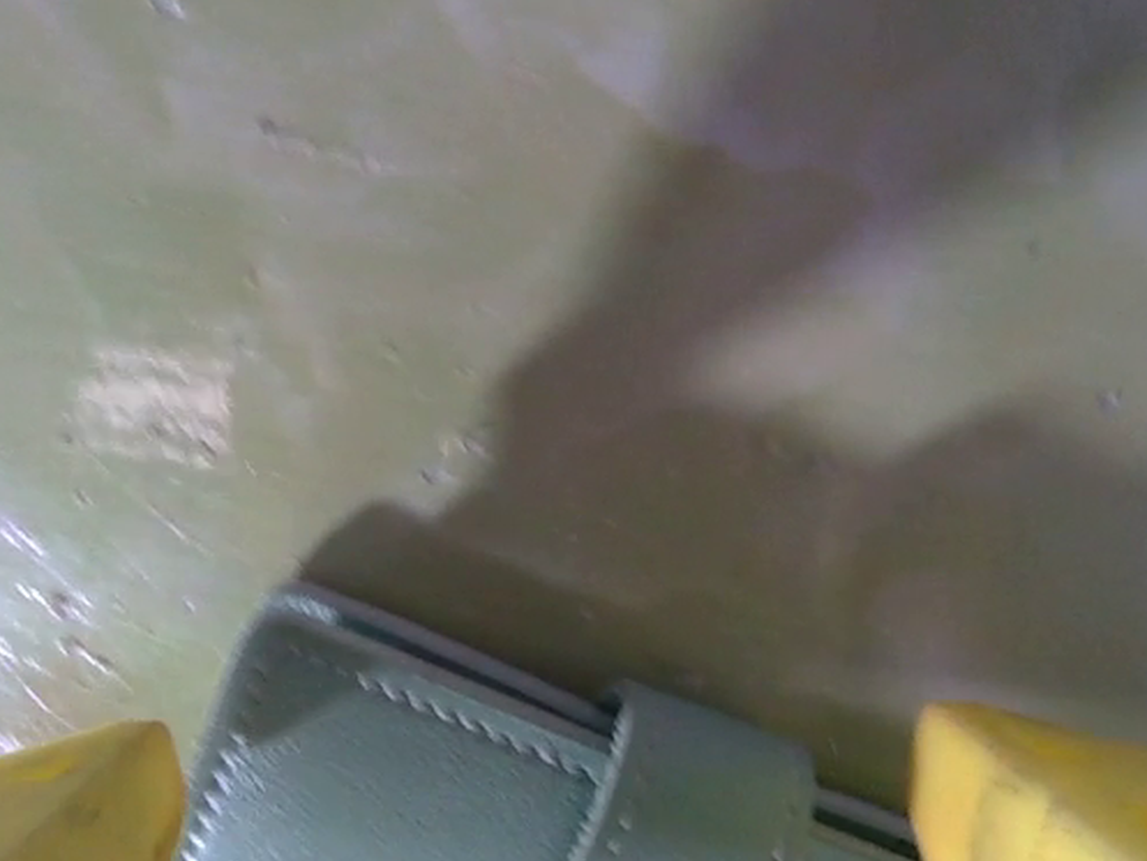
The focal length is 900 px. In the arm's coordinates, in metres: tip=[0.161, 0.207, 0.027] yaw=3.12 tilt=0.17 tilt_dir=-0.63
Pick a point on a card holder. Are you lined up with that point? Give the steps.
Card holder: at (398, 857)
Spot straight below the gripper: (548, 738)
Error right in the picture ≈ -0.017 m
Error up in the picture ≈ -0.014 m
Picture right, in the arm's axes = (cos(yaw), sin(yaw)) = (cos(3.12), sin(3.12)) = (-1.000, 0.022)
Picture up, in the arm's axes = (-sin(yaw), cos(yaw)) = (-0.022, -1.000)
Move = error right × picture right + error up × picture up = -0.017 × (-1.000, 0.022) + (-0.014) × (-0.022, -1.000) = (0.017, 0.014) m
New position = tip + move = (0.161, 0.207) + (0.017, 0.014) = (0.178, 0.221) m
Distance to move = √(0.017² + 0.014²) = 0.022 m
Lined up (within 0.02 m)? 0.022 ≥ 0.02, so no
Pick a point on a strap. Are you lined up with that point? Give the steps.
Strap: at (691, 788)
Spot straight below the gripper: (548, 738)
Error right in the picture ≈ 0.015 m
Error up in the picture ≈ -0.007 m
Picture right, in the arm's axes = (cos(yaw), sin(yaw)) = (cos(3.12), sin(3.12)) = (-1.000, 0.022)
Picture up, in the arm's axes = (-sin(yaw), cos(yaw)) = (-0.022, -1.000)
Move = error right × picture right + error up × picture up = 0.015 × (-1.000, 0.022) + (-0.007) × (-0.022, -1.000) = (-0.015, 0.007) m
New position = tip + move = (0.161, 0.207) + (-0.015, 0.007) = (0.146, 0.214) m
Distance to move = √((-0.015)² + 0.007²) = 0.017 m
Lined up (within 0.02 m)? 0.017 < 0.02, so yes
